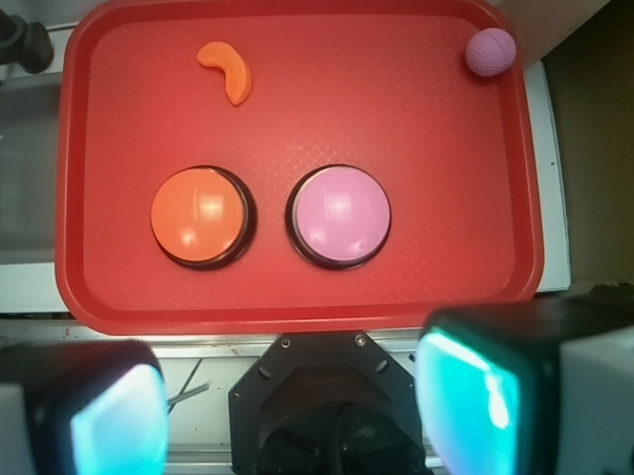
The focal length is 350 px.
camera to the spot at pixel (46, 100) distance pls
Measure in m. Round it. 0.29
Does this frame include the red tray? yes
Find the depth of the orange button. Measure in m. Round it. 0.26
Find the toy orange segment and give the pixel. (226, 69)
